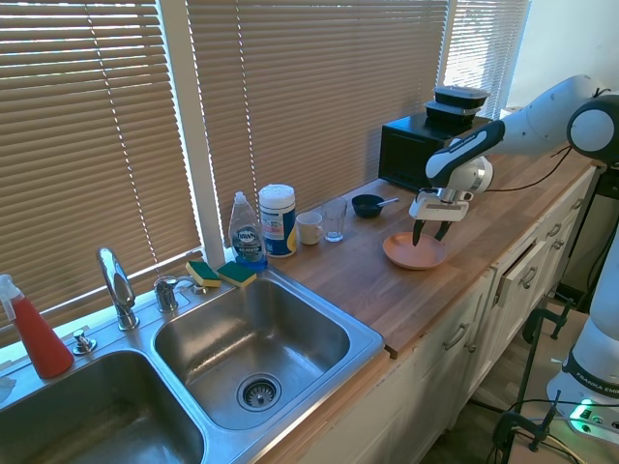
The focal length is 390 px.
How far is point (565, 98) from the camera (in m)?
0.723
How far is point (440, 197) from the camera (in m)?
1.135
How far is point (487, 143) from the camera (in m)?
0.860
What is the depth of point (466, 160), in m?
0.926
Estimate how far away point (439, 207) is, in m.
1.167
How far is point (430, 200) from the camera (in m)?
1.137
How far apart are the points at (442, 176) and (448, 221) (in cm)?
27.4
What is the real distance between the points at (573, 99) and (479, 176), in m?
0.311
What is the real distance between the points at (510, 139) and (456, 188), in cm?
21.3
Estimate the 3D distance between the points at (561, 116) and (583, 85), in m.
0.060
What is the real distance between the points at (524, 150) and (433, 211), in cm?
35.8
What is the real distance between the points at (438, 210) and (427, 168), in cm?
19.1
